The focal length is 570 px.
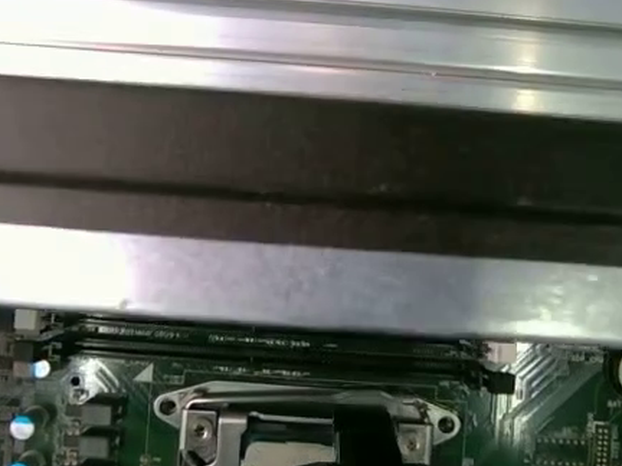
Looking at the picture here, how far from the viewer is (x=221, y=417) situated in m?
0.190

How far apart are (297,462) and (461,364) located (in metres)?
0.062

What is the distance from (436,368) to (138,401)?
10.1cm

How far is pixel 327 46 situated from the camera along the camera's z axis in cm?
22.6

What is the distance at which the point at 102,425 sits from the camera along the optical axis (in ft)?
0.630

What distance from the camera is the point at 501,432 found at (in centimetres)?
19.5

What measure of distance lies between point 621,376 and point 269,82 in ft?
0.546

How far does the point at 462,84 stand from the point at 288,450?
0.500 feet

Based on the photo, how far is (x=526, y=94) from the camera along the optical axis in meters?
0.226

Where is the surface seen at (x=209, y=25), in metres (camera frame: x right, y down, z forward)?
(-0.040, -0.083, 0.225)

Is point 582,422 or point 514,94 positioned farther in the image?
point 514,94

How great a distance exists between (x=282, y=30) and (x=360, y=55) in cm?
3.2

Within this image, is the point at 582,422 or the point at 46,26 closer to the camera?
the point at 582,422

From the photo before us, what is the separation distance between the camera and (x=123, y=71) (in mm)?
227

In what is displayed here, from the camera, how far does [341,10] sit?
224 mm

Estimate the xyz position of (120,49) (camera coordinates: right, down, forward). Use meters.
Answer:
(-0.076, -0.073, 0.226)

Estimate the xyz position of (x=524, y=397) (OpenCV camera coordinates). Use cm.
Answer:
(7.3, 5.6, 19.5)

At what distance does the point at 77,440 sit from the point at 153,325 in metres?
0.048

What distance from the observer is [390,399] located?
0.634 feet

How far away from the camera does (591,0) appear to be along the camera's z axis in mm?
221

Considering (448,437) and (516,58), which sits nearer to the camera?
(448,437)
